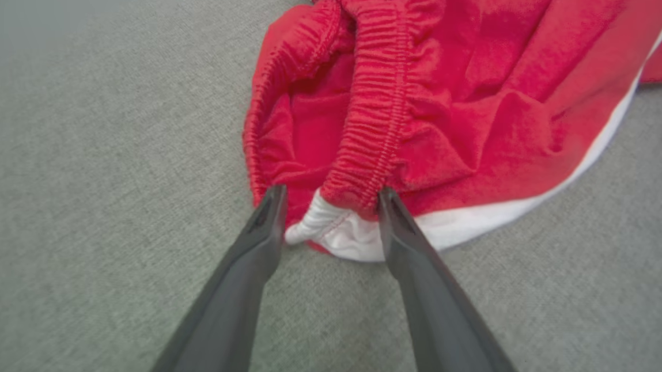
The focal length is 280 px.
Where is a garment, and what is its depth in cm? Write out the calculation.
Location: (446, 82)
Endpoints: (246, 118), (620, 118)
Size in pixels = 620 - 246 = 374 px
Actual size ≈ 15.7 cm
Distance = focal length × actual size / size in pixels = 280 × 15.7 / 374 = 11.8 cm
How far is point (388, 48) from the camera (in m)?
0.10
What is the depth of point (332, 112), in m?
0.13
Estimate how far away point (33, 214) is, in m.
0.12
